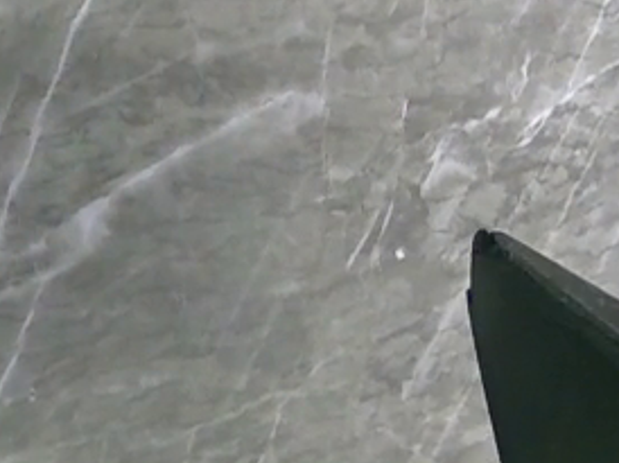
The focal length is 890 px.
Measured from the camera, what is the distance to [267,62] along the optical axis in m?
0.30

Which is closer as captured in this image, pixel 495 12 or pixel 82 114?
pixel 82 114

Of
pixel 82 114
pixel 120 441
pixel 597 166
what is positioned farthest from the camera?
pixel 597 166

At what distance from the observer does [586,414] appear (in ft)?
0.35

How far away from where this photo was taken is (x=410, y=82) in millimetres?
326

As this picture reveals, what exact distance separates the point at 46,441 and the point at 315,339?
0.10m

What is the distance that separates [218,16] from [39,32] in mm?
59

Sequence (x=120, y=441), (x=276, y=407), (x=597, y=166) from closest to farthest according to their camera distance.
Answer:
1. (x=120, y=441)
2. (x=276, y=407)
3. (x=597, y=166)

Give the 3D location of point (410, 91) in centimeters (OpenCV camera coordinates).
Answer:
(3.7, -5.2, 32.7)

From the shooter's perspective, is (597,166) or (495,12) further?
(597,166)

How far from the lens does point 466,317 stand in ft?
1.20

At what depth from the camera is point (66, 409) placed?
0.972 feet

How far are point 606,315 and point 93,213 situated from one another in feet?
0.67

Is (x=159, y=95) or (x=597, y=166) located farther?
(x=597, y=166)

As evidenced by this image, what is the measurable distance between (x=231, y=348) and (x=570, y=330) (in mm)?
223

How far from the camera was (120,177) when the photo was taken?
0.931 feet

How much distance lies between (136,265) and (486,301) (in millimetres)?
174

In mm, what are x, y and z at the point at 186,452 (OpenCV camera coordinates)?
(-44, 78, 322)

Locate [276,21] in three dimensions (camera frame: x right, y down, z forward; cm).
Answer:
(-1.1, -7.1, 29.5)

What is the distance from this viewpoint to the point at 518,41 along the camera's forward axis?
34.4 cm

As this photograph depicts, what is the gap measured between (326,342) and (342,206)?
5.2 cm

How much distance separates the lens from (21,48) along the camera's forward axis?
10.17 inches

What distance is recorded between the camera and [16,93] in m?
0.26
